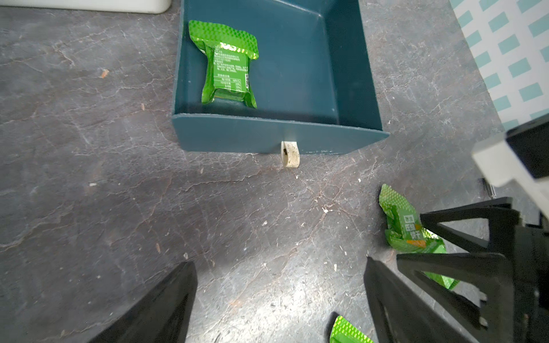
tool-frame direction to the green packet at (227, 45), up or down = up
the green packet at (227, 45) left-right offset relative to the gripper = 50 mm to the left
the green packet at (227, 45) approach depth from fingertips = 166 mm
